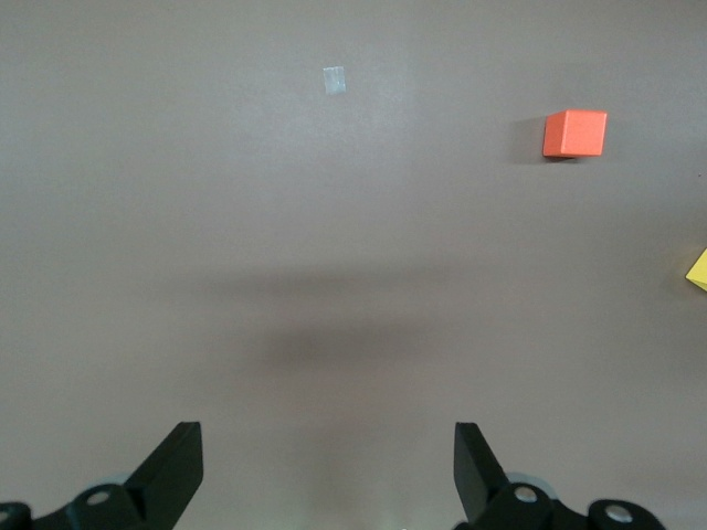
Estimate how far from the lens the surface at (27, 99) is. [cm] Answer in a sentence.
As far as I can tell, the surface at (27, 99) is 50.0 cm from the camera.
Estimate how far from the lens the surface at (264, 96) is. [cm] Answer in a sentence.
As far as I can tell, the surface at (264, 96) is 51.1 cm from the camera.
Estimate how far from the lens the surface at (253, 305) is. [cm] Answer in a sentence.
As far as I can tell, the surface at (253, 305) is 56.3 cm from the camera.
Estimate how far from the lens the surface at (404, 476) is. [cm] Answer in a sentence.
As far as I can tell, the surface at (404, 476) is 62.6 cm from the camera.
Estimate how far from the lens the surface at (90, 148) is. [cm] Answer in a sentence.
As far as I can tell, the surface at (90, 148) is 51.4 cm from the camera.
Estimate how far from the lens the surface at (582, 403) is. [cm] Answer in a sentence.
As far as I can tell, the surface at (582, 403) is 61.4 cm from the camera.
